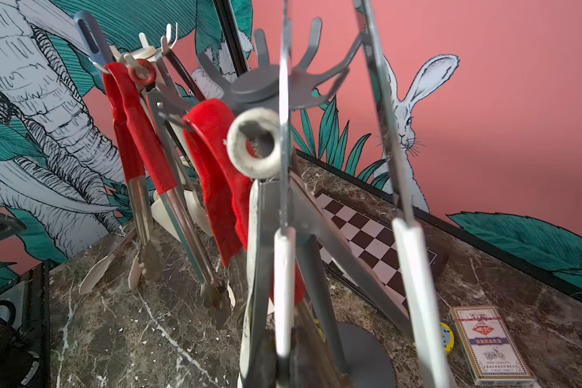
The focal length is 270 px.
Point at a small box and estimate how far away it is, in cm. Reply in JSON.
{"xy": [498, 367], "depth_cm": 33.8}
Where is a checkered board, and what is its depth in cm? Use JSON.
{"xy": [368, 234], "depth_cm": 51.1}
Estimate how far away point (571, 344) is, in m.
0.351
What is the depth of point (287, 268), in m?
0.087
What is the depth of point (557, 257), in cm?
41.9
